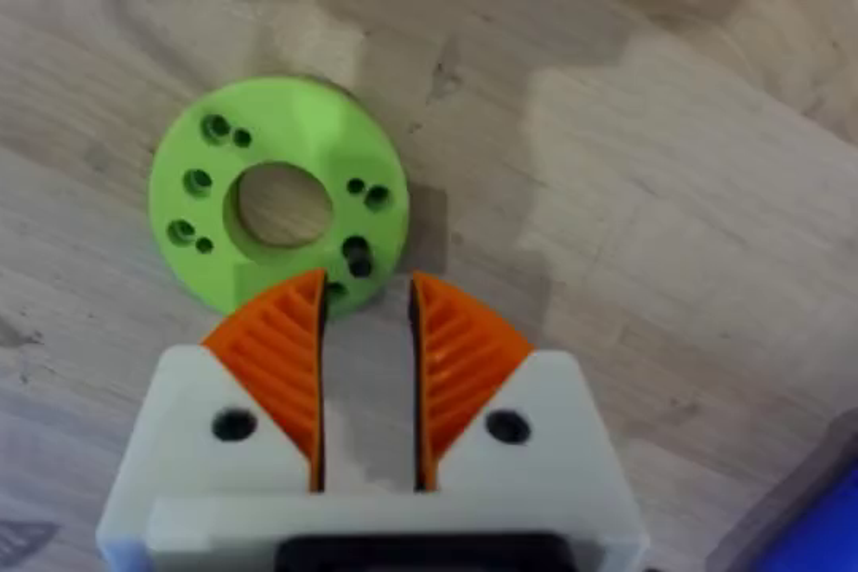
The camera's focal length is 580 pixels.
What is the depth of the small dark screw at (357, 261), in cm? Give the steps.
Physical size ≈ 1.4 cm
Edge pixels: (357, 237), (357, 277)
Size in pixels = 277 − 237 = 40 px
Distance = focal length × physical size ÷ size in pixels = 580 × 1.4 ÷ 40 = 20.3 cm
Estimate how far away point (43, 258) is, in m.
0.224
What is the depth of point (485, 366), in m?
0.163
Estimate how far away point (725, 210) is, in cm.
21.6
